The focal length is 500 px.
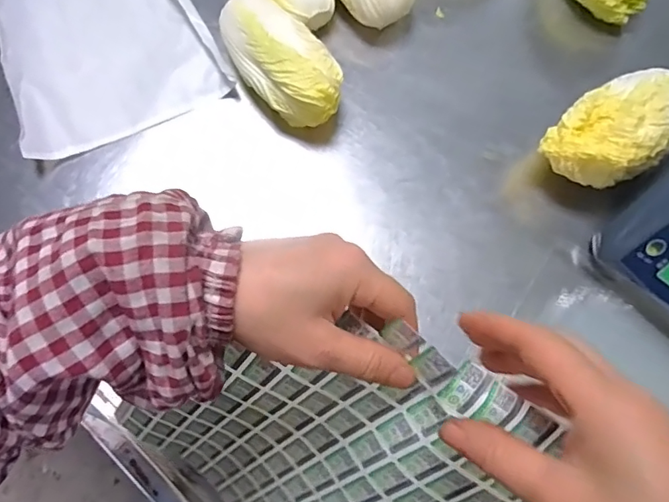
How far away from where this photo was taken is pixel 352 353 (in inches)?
9.60

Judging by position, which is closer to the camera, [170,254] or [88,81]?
[170,254]

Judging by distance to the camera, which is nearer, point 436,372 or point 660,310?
point 436,372

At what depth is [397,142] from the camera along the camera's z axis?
59.0 centimetres

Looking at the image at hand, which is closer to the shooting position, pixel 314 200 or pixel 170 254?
pixel 170 254

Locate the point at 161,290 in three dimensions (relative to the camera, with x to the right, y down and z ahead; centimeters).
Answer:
(-7.1, 1.6, 19.8)

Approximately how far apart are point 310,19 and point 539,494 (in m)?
0.543

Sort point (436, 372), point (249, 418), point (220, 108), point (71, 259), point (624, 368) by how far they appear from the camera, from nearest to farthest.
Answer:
point (71, 259)
point (436, 372)
point (249, 418)
point (624, 368)
point (220, 108)

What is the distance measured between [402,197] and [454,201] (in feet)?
0.191

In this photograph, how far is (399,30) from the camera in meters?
0.643

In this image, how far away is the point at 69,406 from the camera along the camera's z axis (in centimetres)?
22.9

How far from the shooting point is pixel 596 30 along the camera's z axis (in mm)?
665

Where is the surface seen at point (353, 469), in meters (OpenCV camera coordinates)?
(0.009, 0.135, 0.322)

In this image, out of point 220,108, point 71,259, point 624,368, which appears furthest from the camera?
point 220,108

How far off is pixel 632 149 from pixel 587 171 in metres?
0.040

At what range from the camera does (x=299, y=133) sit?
583mm

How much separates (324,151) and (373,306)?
366 mm

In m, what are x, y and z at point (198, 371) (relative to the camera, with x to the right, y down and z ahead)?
(-0.060, 0.052, 0.214)

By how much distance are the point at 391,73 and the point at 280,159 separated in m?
0.181

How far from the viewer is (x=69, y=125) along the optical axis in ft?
1.803

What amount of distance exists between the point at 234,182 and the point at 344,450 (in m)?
0.348

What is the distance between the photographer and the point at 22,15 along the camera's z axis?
22.86 inches

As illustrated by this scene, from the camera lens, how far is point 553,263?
550 millimetres
